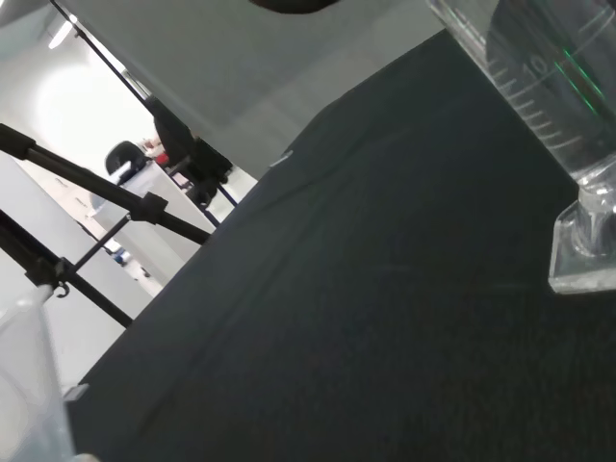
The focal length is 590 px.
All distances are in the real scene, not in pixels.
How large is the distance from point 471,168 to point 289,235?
0.195 meters

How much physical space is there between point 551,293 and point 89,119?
23.560 feet

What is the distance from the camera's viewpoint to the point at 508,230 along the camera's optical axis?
28.0 centimetres

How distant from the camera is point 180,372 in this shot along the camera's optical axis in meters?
0.423

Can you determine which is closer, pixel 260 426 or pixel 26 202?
pixel 260 426

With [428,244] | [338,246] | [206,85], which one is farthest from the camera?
[206,85]

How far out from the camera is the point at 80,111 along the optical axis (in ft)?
22.222

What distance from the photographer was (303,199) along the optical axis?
1.891 ft

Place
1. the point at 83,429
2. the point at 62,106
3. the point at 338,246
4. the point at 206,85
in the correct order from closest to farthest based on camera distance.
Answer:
the point at 338,246, the point at 83,429, the point at 206,85, the point at 62,106

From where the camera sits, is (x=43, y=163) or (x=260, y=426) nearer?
(x=260, y=426)

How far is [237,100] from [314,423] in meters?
1.817

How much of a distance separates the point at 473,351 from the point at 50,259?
2.459 ft

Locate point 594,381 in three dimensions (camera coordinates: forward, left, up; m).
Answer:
(0.180, -0.086, -0.045)

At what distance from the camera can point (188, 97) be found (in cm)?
212.5

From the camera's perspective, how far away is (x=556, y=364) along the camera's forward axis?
0.640ft

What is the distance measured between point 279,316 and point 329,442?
0.482 feet

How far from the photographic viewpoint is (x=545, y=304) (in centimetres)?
22.2

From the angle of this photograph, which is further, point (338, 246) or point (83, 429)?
point (83, 429)

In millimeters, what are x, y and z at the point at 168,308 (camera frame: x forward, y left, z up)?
(588, 141, -76)

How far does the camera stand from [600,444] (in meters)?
0.163

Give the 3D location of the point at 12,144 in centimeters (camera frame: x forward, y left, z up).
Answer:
(72.2, 36.3, 10.6)

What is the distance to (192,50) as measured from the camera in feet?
6.293

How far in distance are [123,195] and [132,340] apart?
0.223 metres
